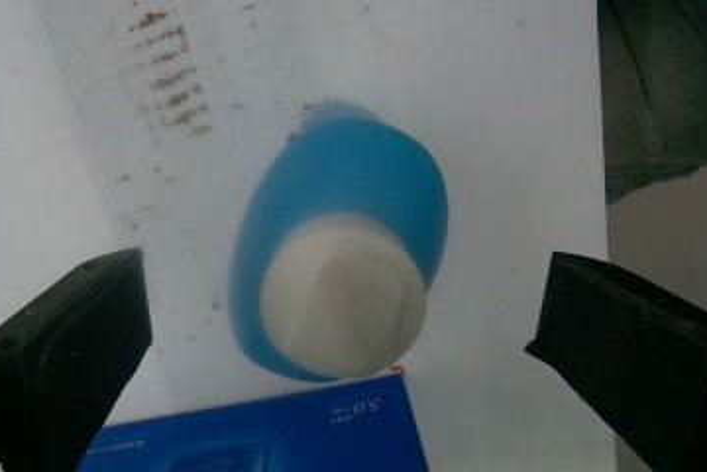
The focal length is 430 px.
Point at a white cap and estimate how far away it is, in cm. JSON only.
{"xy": [342, 290], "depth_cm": 7.9}
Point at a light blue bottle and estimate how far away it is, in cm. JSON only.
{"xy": [342, 235], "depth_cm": 8.1}
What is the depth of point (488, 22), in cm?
23.2
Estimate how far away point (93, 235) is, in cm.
28.2
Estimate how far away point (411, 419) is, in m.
0.257
